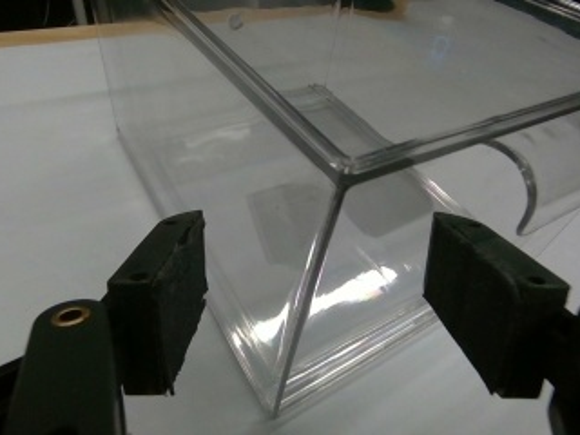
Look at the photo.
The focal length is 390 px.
(1) Say the depth of the box at <319, 245>.
Solution: Approx. 2.7 in
(2) Taking depth into account, what's the distance between the box at <319, 245> and the surface at <272, 156>?
Solution: Approx. 0.8 in
(3) I'd like the distance from the camera to the surface at <383, 156>.
Solution: Approx. 2.4 in
(4) Using depth, how far is the surface at <383, 156> from the surface at <555, 270>?
Solution: Approx. 7.7 in
(5) In terms of distance to the camera, which is greater: the surface at <499, 408> or the surface at <555, 270>?
Solution: The surface at <555, 270>
(6) Which has the lower depth value, the surface at <260, 107> or the surface at <73, 162>?
Solution: The surface at <260, 107>
(7) I'm checking: the surface at <272, 156> further than 5 in from the camera? (Y/N)
Solution: N
